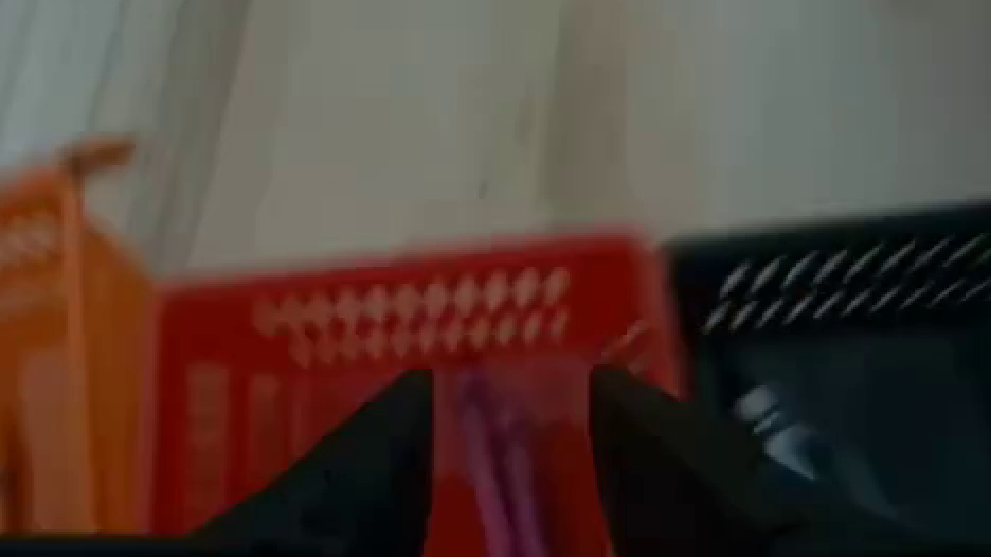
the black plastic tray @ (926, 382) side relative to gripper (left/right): Right
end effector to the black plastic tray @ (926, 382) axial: 0.061 m
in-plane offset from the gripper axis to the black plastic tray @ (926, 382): Right 0.110 m and down 0.030 m
